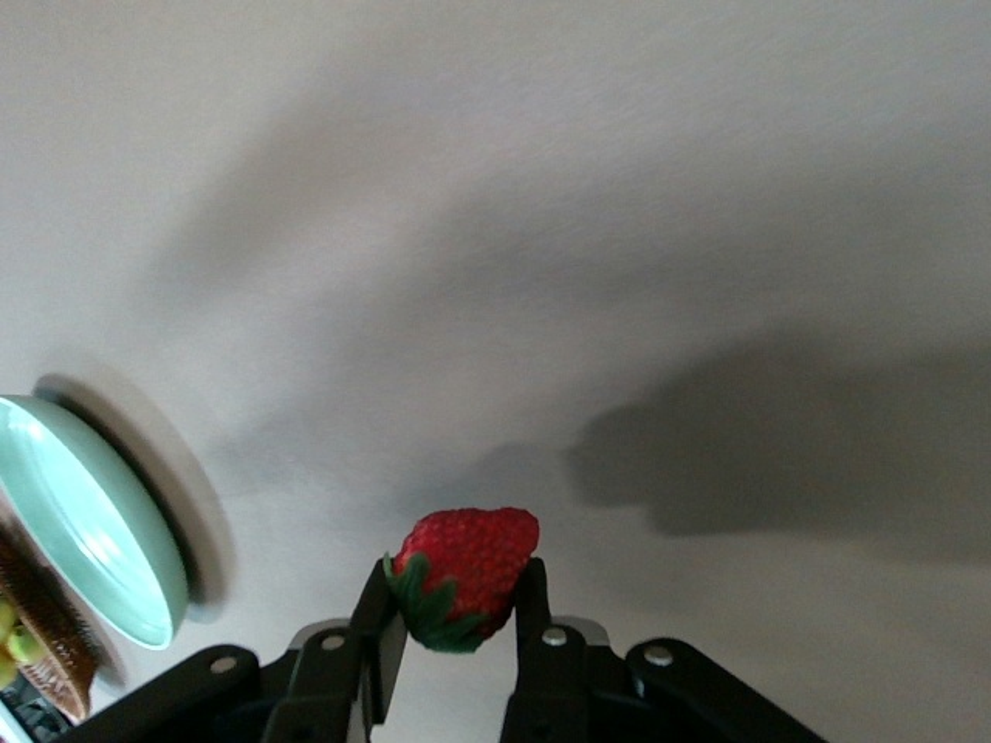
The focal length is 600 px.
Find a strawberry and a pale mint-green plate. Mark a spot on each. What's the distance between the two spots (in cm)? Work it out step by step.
Strawberry: at (459, 564), depth ≈ 14.2 cm
Pale mint-green plate: at (78, 496), depth ≈ 43.5 cm
Difference in the image plane ≈ 30.3 cm
Depth difference = 43.5 − 14.2 = 29.3 cm
Distance = √(difference in the image plane² + depth difference²) = √(30.3² + 29.3²) = 42.1 cm
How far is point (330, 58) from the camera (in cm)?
17.2
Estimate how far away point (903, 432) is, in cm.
13.6
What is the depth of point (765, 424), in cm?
15.3
